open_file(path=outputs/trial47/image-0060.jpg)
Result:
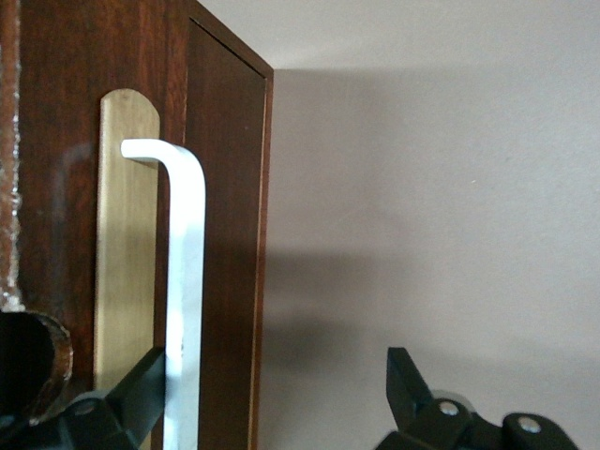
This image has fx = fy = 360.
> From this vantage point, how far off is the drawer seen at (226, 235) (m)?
Approximately 0.239 meters.
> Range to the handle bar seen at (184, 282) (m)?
Approximately 0.134 meters.
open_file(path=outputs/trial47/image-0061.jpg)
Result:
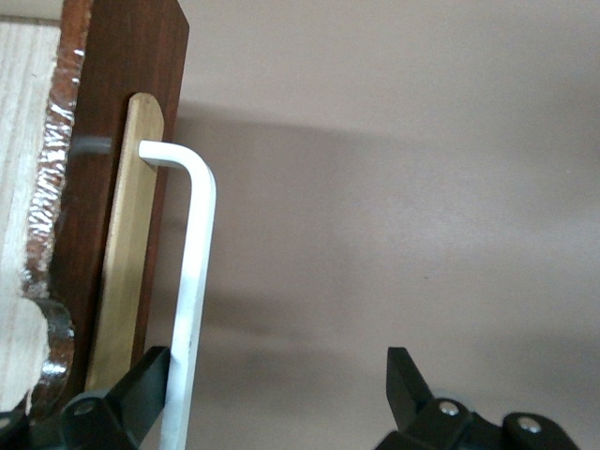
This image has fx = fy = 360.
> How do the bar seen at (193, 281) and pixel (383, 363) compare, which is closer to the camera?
The bar seen at (193, 281).
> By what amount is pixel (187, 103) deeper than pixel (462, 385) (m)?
Approximately 0.040 meters.
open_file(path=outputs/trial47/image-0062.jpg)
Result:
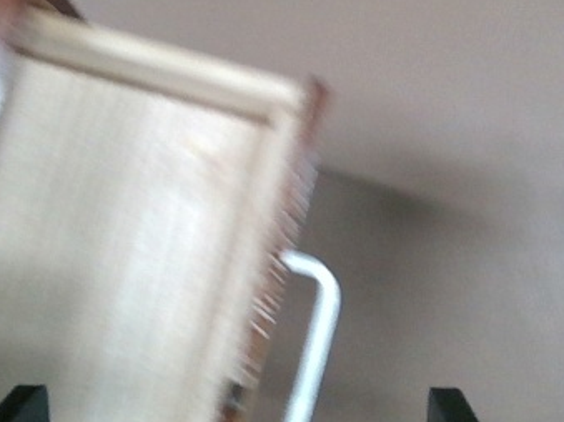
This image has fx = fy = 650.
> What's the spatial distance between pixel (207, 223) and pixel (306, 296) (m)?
Approximately 0.147 meters.
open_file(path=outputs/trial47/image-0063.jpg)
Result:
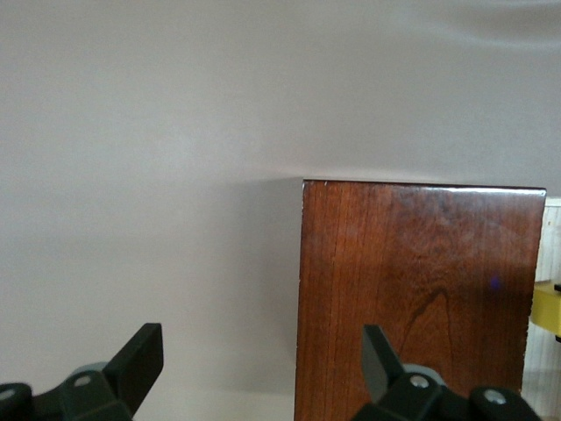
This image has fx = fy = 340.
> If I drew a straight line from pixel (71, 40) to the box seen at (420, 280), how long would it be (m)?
Approximately 0.669 meters.
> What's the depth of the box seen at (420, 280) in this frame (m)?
Approximately 0.376 meters.
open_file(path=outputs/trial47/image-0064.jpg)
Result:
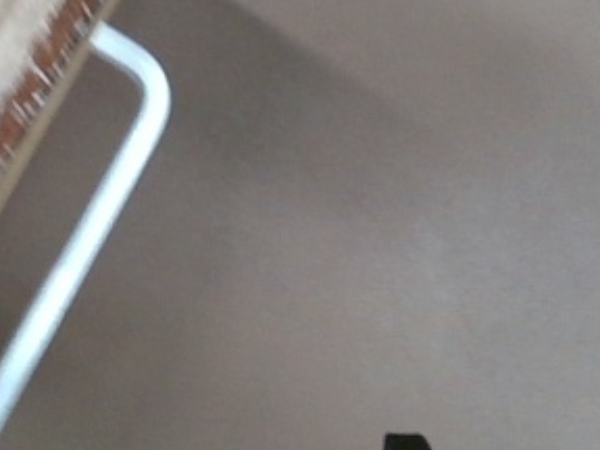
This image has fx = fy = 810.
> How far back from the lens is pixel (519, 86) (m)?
Approximately 0.429 meters.
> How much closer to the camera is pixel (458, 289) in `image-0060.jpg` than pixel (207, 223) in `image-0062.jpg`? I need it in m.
0.104 meters.
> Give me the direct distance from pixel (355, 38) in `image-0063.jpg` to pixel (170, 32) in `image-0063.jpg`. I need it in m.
Approximately 0.309 meters.
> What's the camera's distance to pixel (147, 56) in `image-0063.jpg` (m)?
Approximately 0.575 meters.
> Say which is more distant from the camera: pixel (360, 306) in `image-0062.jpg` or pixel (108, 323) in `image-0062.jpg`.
Pixel (360, 306) in `image-0062.jpg`.
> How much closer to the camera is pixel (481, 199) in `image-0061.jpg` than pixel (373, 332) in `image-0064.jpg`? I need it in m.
0.135 meters.
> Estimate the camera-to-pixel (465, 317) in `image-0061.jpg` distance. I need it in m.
Approximately 0.271 meters.
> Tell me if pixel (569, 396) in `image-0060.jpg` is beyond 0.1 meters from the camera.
Yes.
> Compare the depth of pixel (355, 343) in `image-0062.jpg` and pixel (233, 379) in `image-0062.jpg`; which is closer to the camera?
Pixel (233, 379) in `image-0062.jpg`.
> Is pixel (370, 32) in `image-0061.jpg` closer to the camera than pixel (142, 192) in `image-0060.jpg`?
No.
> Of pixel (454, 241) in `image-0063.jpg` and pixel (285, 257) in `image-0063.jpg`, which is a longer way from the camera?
Pixel (285, 257) in `image-0063.jpg`.
